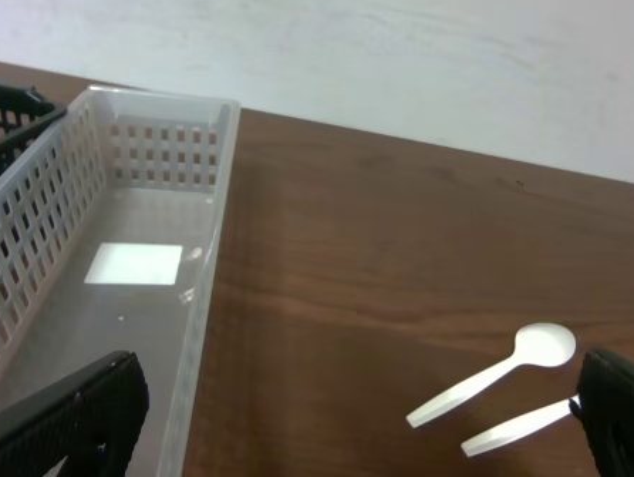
Question: Mirror this picture across its vertical midline: is the pale utensil located at 525,425 now right or left of centre?
Options: left | right
Answer: left

Question: Swinging the camera left or right: which one points it more away from the white spoon located at 545,341?
Options: right | left
Answer: left

Question: A scan reads the image's pixels row by row starting from the top. Which does it reach first, the white spoon located at 545,341 or the pale utensil located at 525,425?
Options: the white spoon | the pale utensil
Answer: the white spoon

Question: Seen from the wrist camera, if the arm fetches the pale utensil located at 525,425 and brings it back to the gripper's starting point, is the trip out a move to the left?
Options: yes | no
Answer: no

